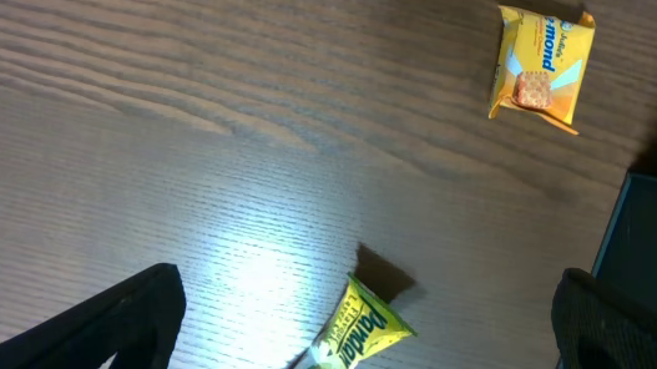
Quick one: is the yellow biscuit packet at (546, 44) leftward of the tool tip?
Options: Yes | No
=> No
